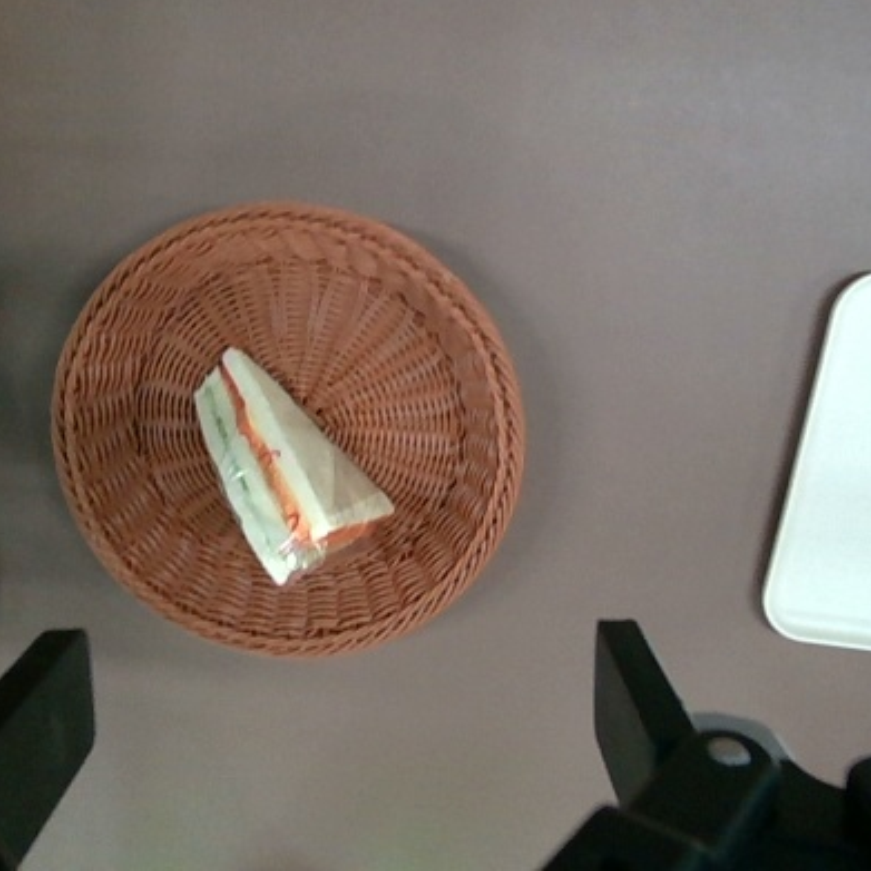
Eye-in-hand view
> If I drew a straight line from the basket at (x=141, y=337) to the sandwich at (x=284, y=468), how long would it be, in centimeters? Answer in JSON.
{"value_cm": 14.1}
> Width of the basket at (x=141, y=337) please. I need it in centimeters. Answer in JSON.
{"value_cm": 29.1}
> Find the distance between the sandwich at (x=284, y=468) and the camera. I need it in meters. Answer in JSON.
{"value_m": 0.491}
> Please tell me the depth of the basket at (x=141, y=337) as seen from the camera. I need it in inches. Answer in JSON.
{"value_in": 21.7}
